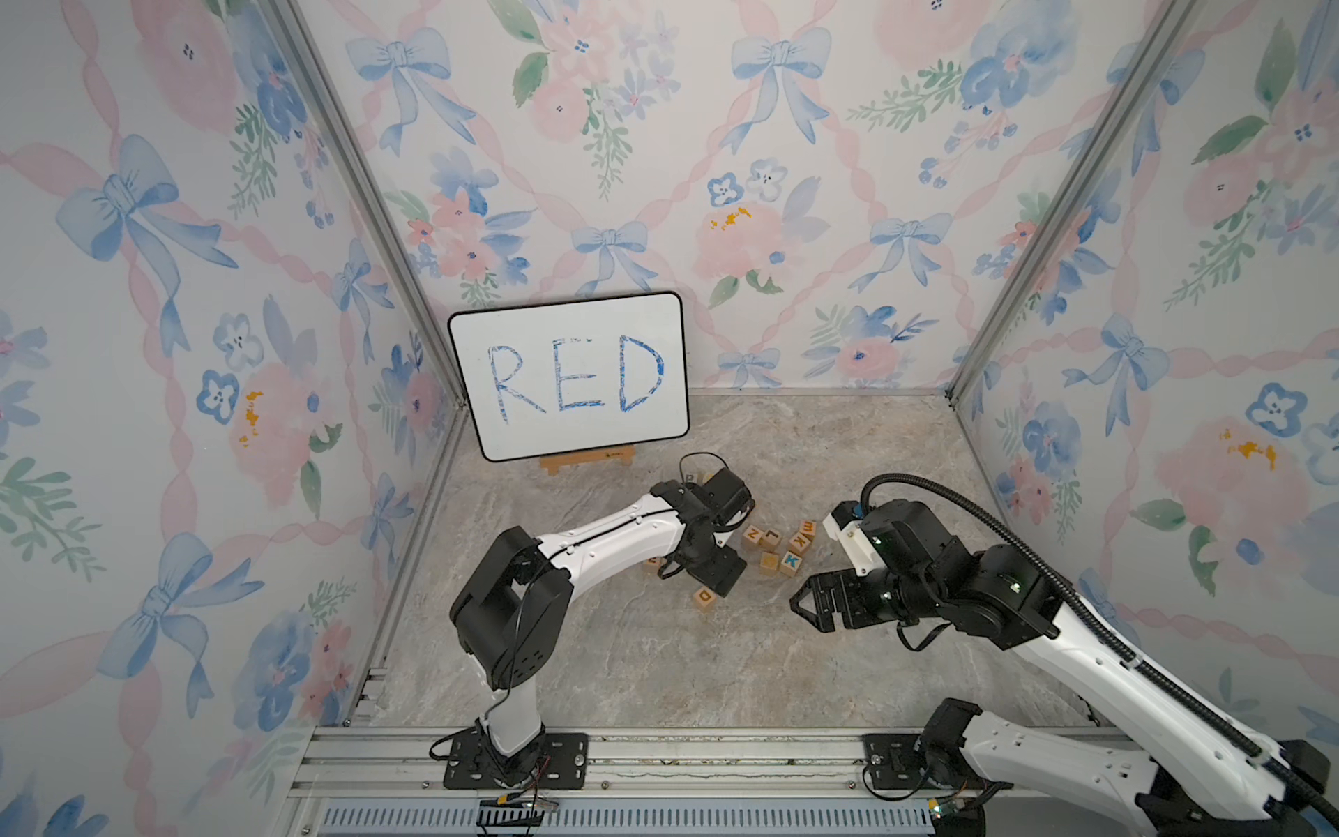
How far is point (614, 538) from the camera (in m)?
0.545
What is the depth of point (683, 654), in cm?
85.9
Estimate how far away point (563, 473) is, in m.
1.093
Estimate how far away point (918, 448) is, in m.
1.141
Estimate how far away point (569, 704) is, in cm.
81.2
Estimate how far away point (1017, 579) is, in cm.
46.2
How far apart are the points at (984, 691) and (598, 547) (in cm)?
70.2
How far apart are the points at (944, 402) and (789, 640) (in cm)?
71.6
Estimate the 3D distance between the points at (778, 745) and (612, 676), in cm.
27.3
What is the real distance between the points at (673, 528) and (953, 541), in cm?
29.3
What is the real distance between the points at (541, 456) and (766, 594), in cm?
51.0
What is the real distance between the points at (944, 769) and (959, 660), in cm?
24.5
